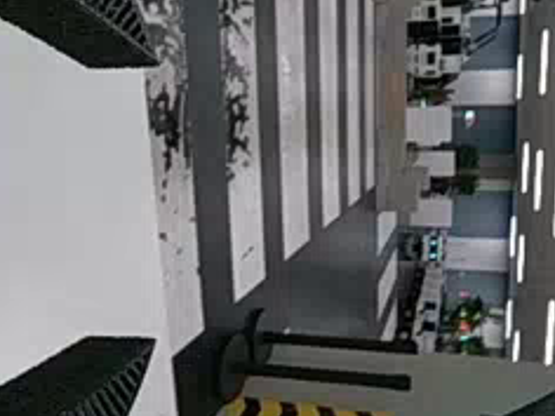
<question>Let me know whether the point at (x=480, y=229) is farther from the camera than 3000 cm.</question>
<answer>No.</answer>
<question>Next, the distance between the point at (x=462, y=257) and the point at (x=480, y=229).</question>
<answer>97 cm.</answer>
<question>The point at (x=391, y=219) or the point at (x=473, y=313), which one's closer?</question>
<answer>The point at (x=391, y=219).</answer>
<question>What distance separates the point at (x=306, y=294) from the camera?</question>
<answer>380 cm.</answer>
<question>Need depth of the point at (x=462, y=257) from the camera.</question>
<answer>1409 cm.</answer>
